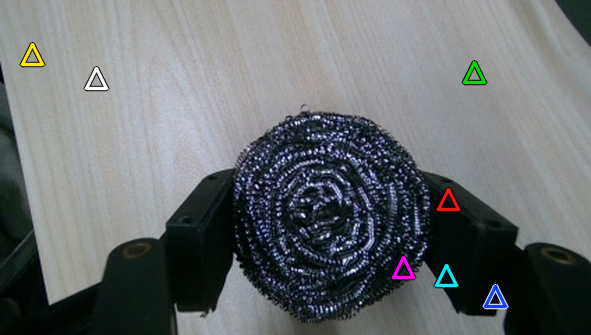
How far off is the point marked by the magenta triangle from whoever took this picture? 2.8 inches.
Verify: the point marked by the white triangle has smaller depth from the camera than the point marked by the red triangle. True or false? False.
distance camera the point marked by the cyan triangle 3.0 inches.
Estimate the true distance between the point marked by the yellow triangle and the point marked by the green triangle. 7.6 inches.
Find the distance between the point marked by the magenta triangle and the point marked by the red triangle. 0.8 inches.
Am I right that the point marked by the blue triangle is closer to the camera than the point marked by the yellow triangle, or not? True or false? True.
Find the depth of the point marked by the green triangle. 4.8 inches.
